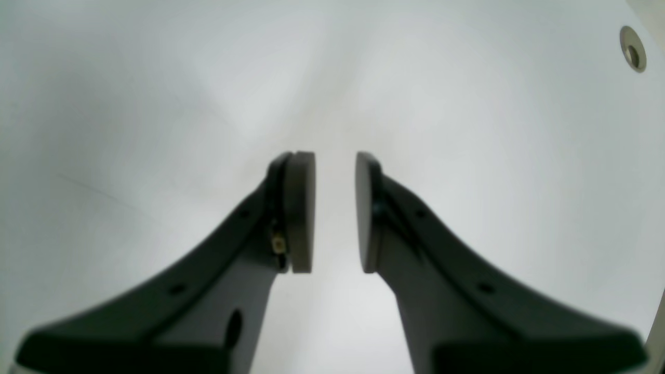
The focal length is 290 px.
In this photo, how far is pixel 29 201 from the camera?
189 millimetres

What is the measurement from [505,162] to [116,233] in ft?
1.154

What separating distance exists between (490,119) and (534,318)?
11.41 inches

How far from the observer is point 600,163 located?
1.101 ft

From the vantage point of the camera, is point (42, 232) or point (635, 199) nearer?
point (42, 232)

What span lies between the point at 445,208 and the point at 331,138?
12.8 centimetres

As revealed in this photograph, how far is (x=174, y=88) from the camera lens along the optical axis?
215 millimetres

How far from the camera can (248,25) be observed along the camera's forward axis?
23.1cm

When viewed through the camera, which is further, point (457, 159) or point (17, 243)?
point (457, 159)

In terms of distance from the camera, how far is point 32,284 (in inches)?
7.38

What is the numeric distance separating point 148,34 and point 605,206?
0.497 m

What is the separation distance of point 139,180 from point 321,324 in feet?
0.591

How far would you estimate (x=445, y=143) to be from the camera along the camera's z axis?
10.88 inches

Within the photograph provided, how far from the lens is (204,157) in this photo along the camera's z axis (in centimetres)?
21.9

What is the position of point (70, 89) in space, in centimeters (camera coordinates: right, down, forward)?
(-18.5, -6.9, 19.8)

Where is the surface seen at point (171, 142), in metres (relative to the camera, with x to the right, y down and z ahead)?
(-0.122, -0.034, 0.213)

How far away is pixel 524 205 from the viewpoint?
30.0 centimetres

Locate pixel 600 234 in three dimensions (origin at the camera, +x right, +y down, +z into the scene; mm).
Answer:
(313, 55, 329)

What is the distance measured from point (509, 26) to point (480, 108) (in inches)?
4.06

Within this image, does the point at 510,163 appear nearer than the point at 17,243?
No

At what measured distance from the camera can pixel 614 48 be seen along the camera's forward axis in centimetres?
35.7
